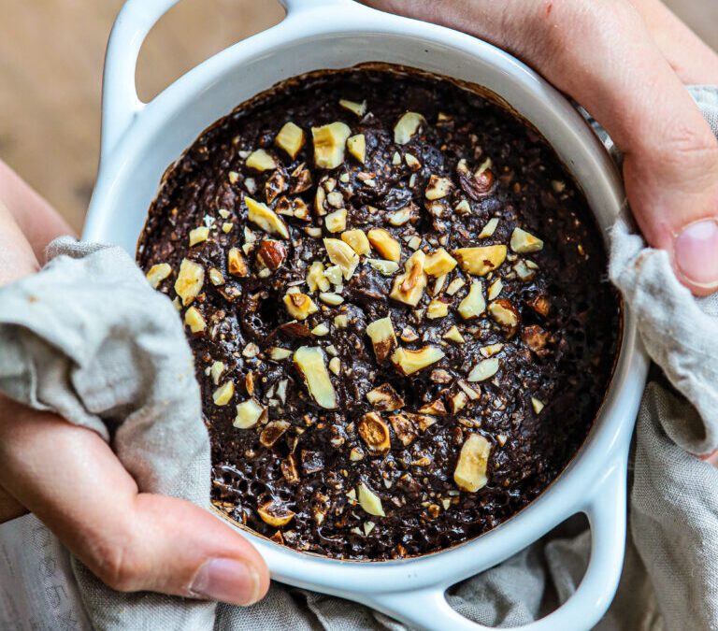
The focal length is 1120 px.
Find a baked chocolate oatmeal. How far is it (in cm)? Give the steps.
Location: (381, 311)
Edge pixels: (307, 76), (456, 539)
Apparent size = √((456 - 307)² + (539 - 76)²) = 486 px
True size ≈ 10.2 cm
Depth = focal length · true size / apparent size = 1120 · 10.2 / 486 = 23.5 cm
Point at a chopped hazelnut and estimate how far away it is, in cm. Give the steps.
Location: (316, 375)
Edge pixels: (302, 346), (331, 408)
Apparent size = √((331 - 302)² + (408 - 346)²) = 68 px
True size ≈ 1.4 cm
Depth = focal length · true size / apparent size = 1120 · 1.4 / 68 = 23.1 cm
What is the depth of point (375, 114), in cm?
23.8
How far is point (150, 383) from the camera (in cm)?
21.0
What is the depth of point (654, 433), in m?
0.230
